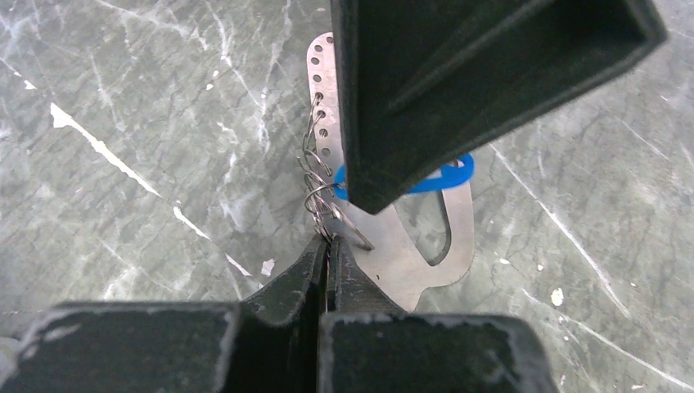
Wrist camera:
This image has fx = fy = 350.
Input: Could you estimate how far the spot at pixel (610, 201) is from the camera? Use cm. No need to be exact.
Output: 19
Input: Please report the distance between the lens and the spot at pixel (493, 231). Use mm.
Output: 181
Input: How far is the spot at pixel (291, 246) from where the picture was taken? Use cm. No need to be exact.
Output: 18
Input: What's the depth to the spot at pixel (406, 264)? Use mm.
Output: 173
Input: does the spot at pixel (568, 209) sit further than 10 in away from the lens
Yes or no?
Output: No.
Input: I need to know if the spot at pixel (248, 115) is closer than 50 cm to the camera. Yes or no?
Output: Yes.
